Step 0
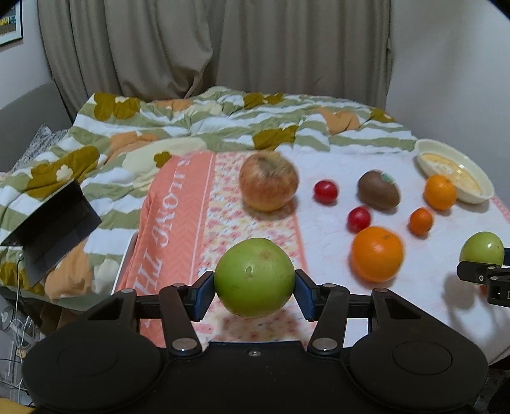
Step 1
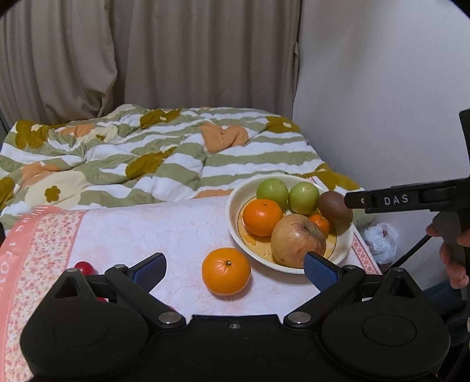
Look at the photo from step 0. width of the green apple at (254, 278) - 48 mm.
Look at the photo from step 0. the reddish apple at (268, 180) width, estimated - 70 mm.
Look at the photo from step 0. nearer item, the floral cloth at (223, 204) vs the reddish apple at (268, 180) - The reddish apple.
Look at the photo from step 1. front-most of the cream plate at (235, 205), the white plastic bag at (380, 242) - The cream plate.
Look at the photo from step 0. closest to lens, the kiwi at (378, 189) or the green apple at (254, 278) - The green apple.
